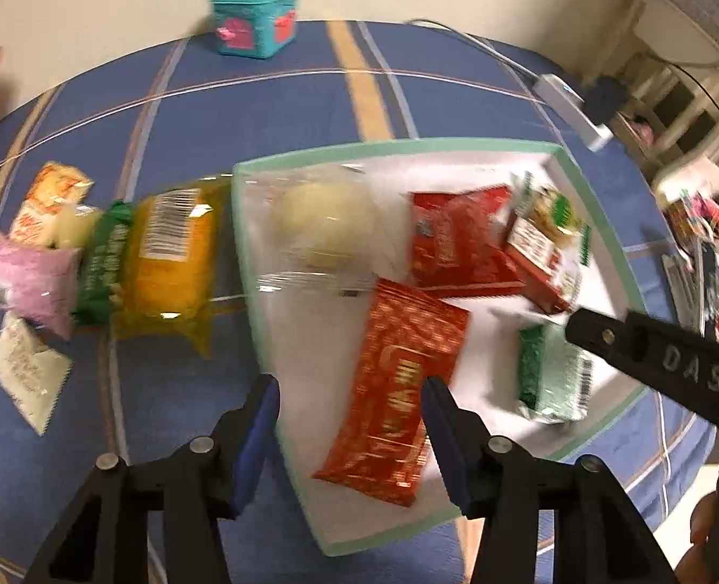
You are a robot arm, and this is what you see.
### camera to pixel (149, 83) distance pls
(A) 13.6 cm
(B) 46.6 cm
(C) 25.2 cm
C

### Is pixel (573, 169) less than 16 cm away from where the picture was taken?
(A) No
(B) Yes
A

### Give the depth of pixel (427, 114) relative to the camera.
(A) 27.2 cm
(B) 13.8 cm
A

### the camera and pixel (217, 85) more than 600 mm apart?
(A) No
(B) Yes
A

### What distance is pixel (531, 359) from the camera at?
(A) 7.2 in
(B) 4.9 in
A

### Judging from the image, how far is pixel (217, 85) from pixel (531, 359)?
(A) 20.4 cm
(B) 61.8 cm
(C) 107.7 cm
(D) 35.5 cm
D

